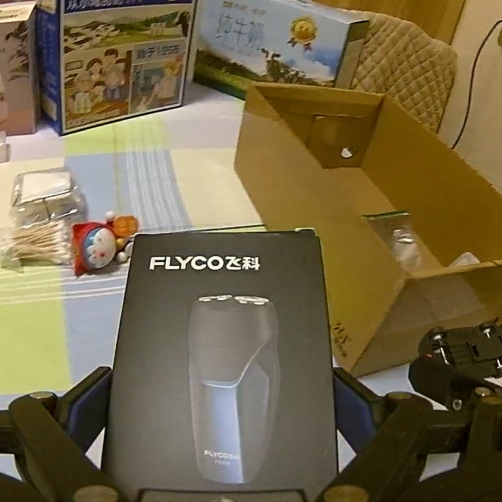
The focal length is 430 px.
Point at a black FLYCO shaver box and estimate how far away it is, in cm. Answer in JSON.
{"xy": [222, 397], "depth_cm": 12.3}
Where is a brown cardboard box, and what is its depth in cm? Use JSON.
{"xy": [375, 146], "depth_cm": 57.4}
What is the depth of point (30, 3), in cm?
47.7
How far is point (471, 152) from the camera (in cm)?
89.9
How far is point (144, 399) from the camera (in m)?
0.123
